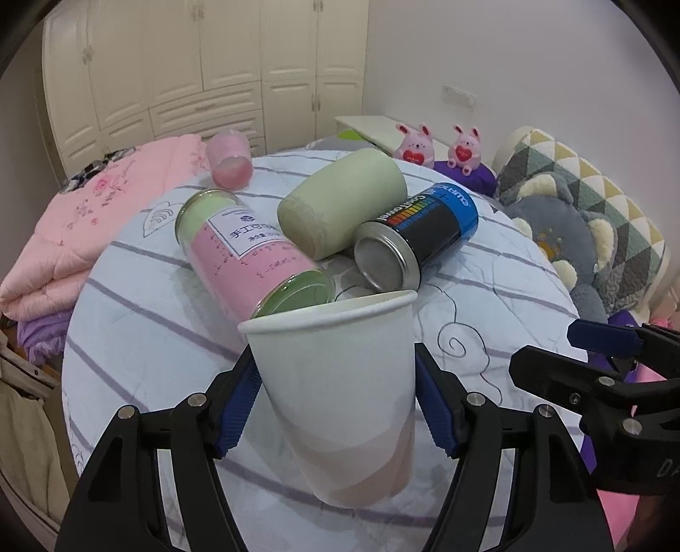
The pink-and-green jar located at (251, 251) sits 143 mm from the camera.
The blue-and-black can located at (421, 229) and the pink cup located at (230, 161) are 239 mm apart.
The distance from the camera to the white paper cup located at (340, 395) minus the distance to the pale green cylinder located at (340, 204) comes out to -120 mm.
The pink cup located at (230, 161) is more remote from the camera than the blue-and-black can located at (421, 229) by 106 mm.
